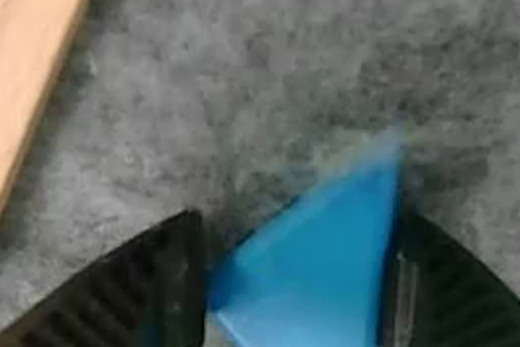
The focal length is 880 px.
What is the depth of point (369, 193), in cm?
11.1
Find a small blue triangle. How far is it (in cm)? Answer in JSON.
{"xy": [295, 293], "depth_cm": 11.1}
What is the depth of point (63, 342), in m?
0.098
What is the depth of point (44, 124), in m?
0.115
